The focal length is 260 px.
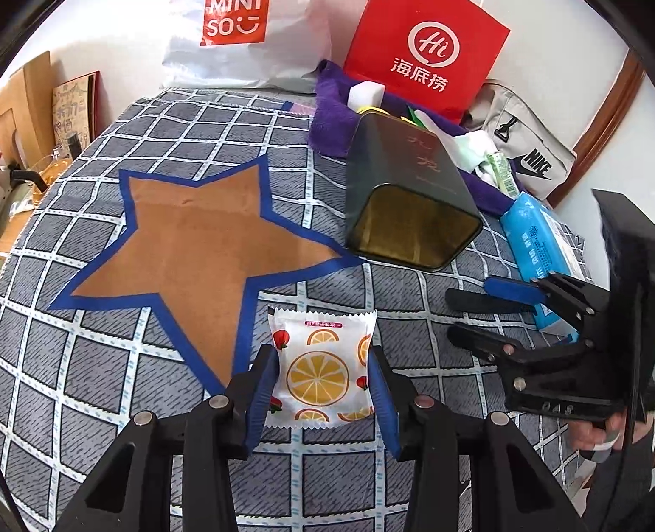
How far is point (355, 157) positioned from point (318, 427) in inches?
7.38

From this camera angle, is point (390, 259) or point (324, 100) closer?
point (390, 259)

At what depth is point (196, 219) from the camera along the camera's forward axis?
0.15 meters

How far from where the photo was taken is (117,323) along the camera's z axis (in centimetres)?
10.3

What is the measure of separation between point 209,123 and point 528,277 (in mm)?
385

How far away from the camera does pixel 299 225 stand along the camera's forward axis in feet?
0.58

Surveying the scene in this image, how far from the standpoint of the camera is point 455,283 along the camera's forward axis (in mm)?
193

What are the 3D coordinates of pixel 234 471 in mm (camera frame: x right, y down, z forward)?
(-42, 93, 85)

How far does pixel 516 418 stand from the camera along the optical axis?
138mm

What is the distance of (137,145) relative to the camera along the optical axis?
18.3 centimetres

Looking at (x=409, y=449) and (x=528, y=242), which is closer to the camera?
(x=409, y=449)

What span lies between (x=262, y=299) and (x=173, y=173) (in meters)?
0.13

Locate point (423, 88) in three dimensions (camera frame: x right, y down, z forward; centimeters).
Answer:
(16.1, -30.2, 34.4)

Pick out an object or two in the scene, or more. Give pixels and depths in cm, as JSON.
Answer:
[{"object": "checked bedspread", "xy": [112, 373], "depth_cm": 8.9}, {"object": "orange-print snack packet", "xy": [320, 375], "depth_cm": 11.7}]

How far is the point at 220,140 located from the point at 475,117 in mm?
460

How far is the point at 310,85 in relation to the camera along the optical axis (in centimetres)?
31.7

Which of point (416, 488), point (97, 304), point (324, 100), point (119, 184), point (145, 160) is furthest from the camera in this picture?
point (324, 100)

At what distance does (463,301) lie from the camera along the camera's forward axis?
0.607ft
